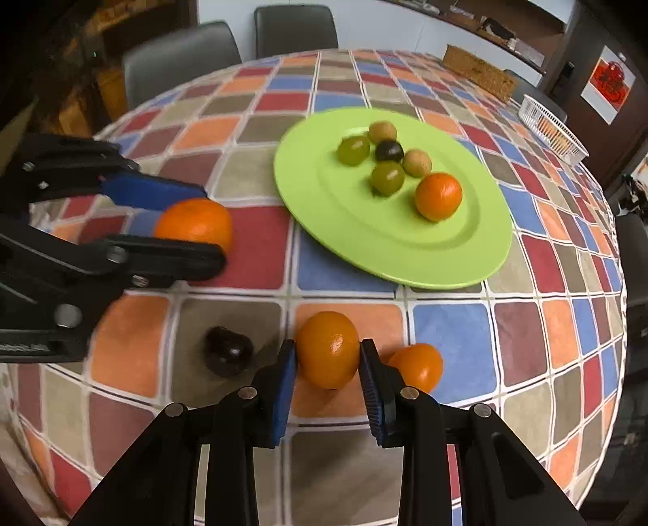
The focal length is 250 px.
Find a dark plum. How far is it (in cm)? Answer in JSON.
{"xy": [228, 351], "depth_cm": 11.6}
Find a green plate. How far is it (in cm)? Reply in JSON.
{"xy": [336, 211], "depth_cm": 17.0}
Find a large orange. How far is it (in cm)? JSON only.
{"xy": [195, 223], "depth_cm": 9.4}
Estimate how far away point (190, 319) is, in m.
0.139
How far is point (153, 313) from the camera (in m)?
0.137
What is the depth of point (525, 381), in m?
0.142
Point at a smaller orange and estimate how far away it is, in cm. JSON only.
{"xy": [328, 348], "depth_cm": 10.9}
